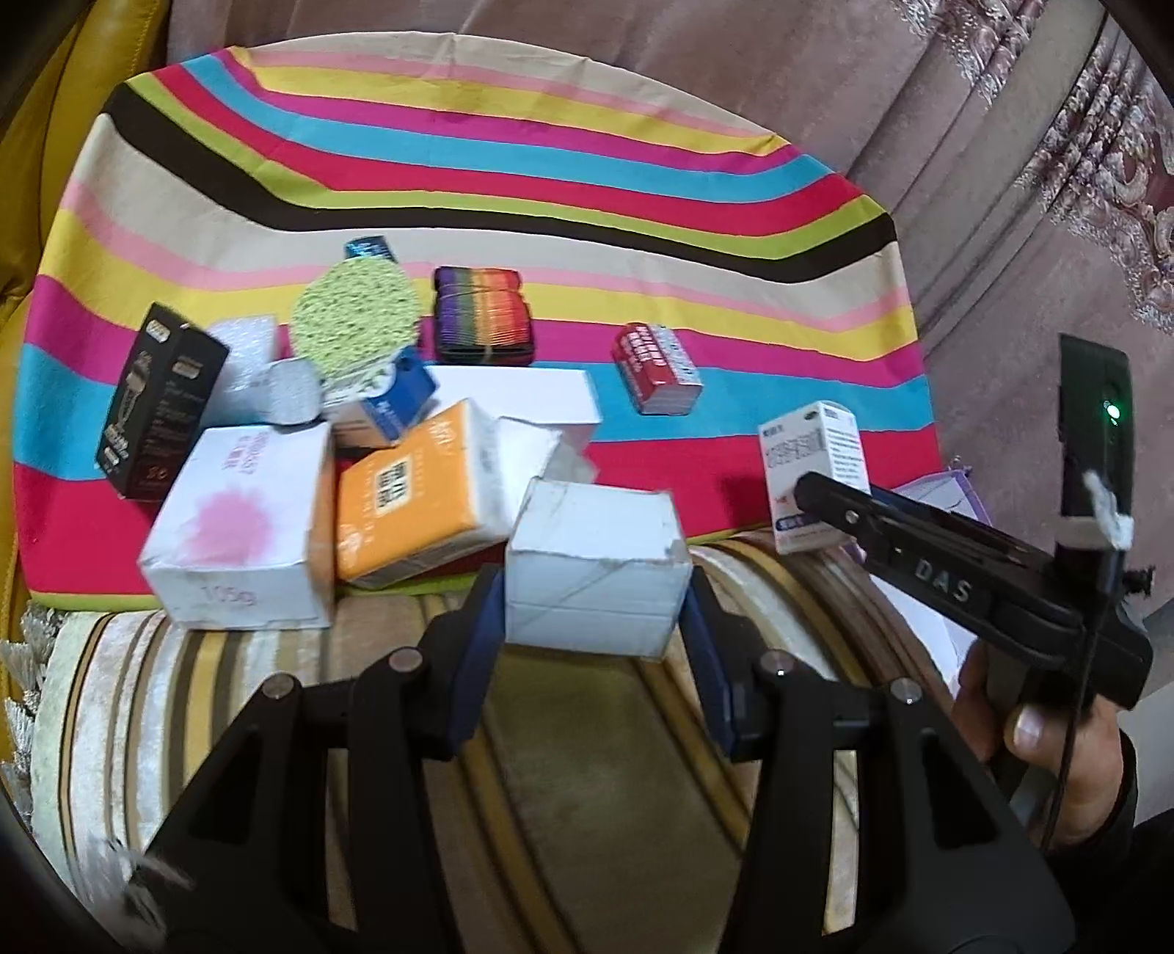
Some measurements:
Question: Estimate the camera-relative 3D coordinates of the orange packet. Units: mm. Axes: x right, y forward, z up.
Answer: (-61, 150, -10)

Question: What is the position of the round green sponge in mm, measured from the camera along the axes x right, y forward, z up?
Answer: (-130, 217, 79)

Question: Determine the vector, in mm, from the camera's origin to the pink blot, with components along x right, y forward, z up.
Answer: (-116, 118, -17)

